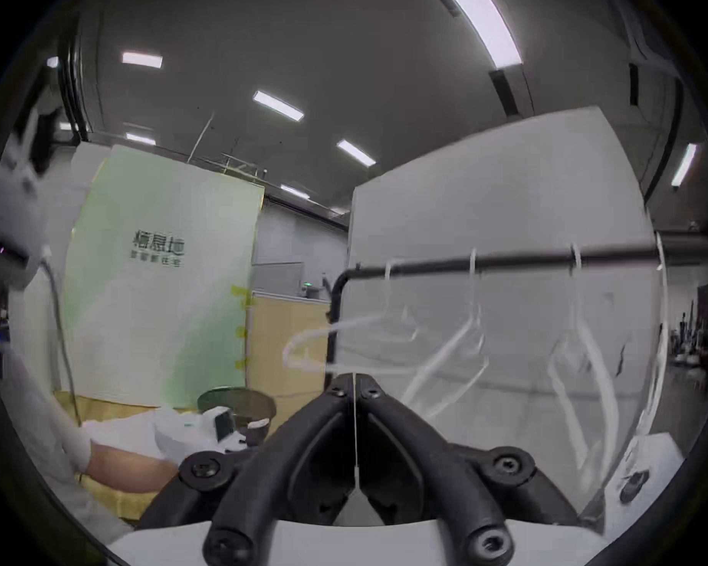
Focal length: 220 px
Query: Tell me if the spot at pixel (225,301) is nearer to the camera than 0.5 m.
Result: no
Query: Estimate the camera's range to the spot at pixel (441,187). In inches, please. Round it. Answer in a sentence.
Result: From the lens, the spot at pixel (441,187) is about 27 in away.
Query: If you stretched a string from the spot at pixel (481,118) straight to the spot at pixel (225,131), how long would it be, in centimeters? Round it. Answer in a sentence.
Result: The vector from the spot at pixel (481,118) to the spot at pixel (225,131) has a length of 563 cm.
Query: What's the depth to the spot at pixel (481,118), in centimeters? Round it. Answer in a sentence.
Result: The z-distance from the camera to the spot at pixel (481,118) is 315 cm.
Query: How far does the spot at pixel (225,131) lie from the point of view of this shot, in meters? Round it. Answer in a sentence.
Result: Relative to the camera, the spot at pixel (225,131) sits at a depth of 3.64 m.
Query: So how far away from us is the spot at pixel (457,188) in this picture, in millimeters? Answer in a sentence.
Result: The spot at pixel (457,188) appears at a camera distance of 626 mm.
